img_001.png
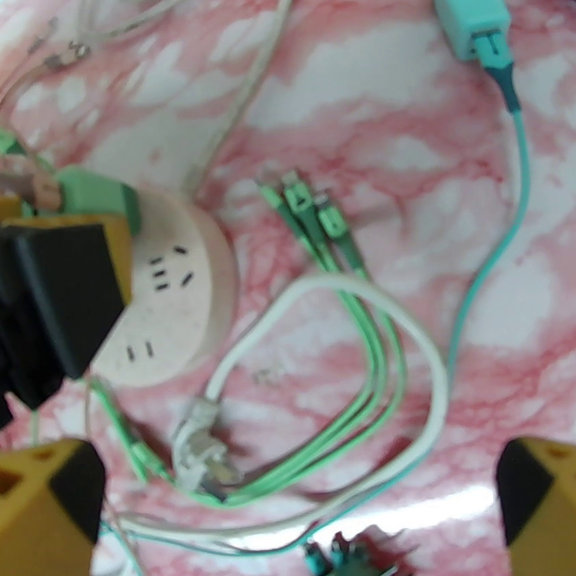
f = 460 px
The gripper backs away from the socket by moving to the right.
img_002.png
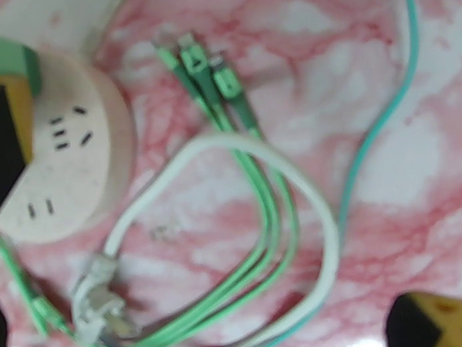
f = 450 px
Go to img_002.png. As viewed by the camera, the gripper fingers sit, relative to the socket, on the right.
